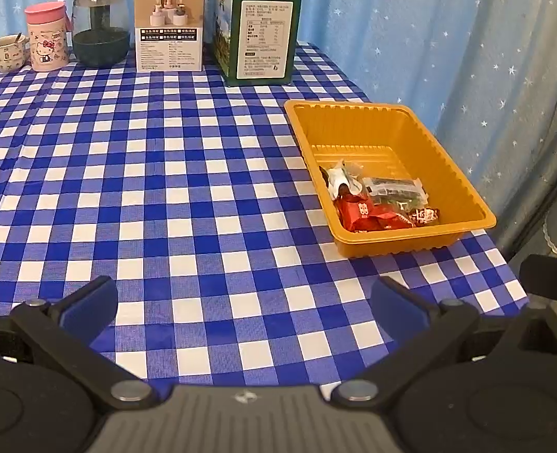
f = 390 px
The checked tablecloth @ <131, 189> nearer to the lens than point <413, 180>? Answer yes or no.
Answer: yes
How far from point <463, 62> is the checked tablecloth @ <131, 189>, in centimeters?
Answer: 102.6 centimeters
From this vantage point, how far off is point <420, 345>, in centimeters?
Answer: 7.6 centimeters
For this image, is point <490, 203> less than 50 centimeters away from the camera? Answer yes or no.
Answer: no
